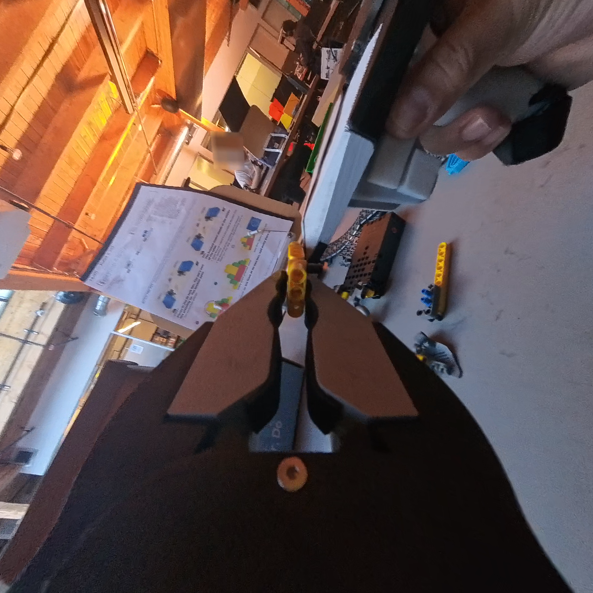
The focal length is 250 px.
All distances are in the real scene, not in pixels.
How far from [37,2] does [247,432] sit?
455.2 cm

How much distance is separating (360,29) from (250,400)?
0.17m

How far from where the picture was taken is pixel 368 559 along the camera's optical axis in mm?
40

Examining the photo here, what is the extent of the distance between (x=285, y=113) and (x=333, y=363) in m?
2.76

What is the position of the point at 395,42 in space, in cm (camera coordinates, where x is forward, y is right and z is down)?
(9.4, 3.6, -9.4)

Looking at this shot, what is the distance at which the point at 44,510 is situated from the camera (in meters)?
0.41

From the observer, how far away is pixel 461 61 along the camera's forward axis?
103mm

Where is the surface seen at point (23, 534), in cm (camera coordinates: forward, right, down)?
(38.2, -42.2, 36.8)

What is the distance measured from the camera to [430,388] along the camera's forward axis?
2.80 inches

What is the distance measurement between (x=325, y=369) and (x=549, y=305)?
171 millimetres

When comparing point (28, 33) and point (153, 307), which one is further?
point (28, 33)

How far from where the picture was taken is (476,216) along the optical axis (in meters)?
0.23

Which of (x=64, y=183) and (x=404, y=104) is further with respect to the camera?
(x=64, y=183)

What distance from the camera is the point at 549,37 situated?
0.11 metres

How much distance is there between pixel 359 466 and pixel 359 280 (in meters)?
0.28

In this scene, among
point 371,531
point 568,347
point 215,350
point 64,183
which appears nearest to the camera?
point 371,531

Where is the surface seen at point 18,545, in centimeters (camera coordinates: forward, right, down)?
(37.5, -42.3, 37.8)

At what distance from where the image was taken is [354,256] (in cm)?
35.0

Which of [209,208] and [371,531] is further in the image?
[209,208]

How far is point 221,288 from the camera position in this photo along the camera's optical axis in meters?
0.51

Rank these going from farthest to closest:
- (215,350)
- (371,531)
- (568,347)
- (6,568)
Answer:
1. (6,568)
2. (568,347)
3. (215,350)
4. (371,531)

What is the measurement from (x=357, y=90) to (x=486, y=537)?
142 millimetres

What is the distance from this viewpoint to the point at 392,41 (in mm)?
94
